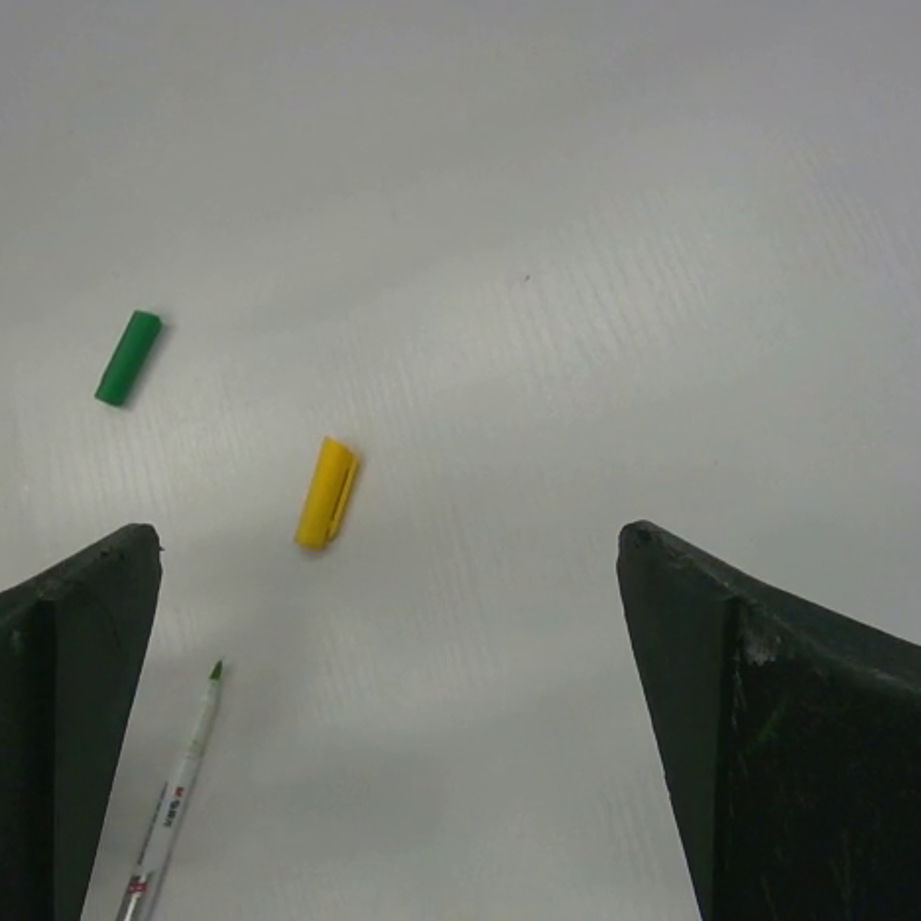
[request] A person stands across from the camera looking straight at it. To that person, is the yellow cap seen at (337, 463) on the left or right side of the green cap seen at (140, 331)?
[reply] Left.
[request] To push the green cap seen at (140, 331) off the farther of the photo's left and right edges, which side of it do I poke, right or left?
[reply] Left.
